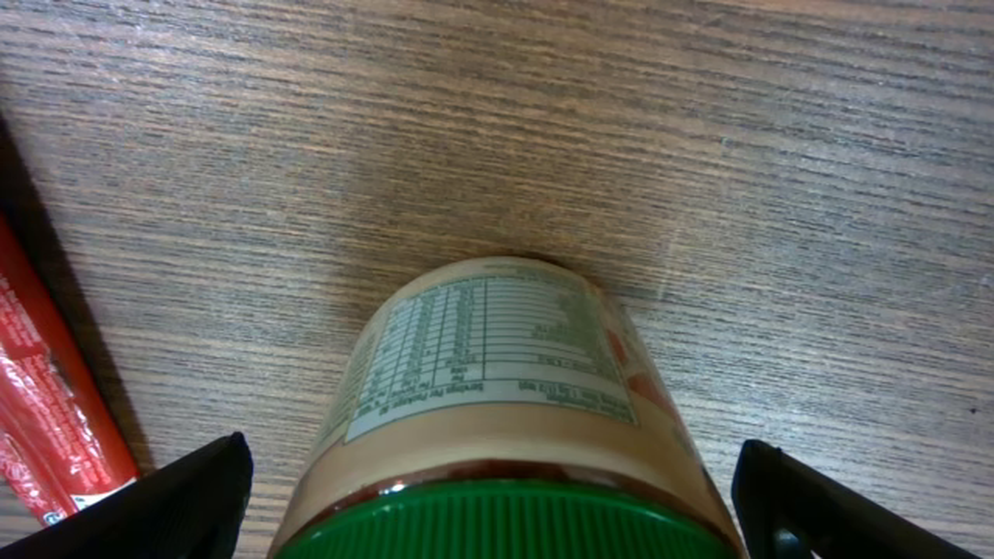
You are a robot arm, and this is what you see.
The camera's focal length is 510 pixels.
[request] sideways + vertical offset from gripper axis to the jar located at 505,449
Report lengths in cm.
[reply] 0.2 cm right, 2.7 cm up
[request] What distance is the jar located at 505,449 from the camera at? Report lengths in cm.
[reply] Approximately 6.0 cm
